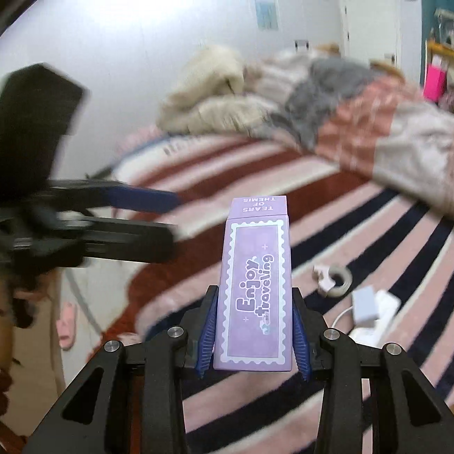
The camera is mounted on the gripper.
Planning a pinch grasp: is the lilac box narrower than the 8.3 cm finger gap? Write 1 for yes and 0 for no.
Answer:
1
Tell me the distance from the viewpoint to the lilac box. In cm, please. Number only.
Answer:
9.2
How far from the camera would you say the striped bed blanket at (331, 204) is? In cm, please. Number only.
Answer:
35.6
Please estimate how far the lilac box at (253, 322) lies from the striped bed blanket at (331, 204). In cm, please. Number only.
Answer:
31.5
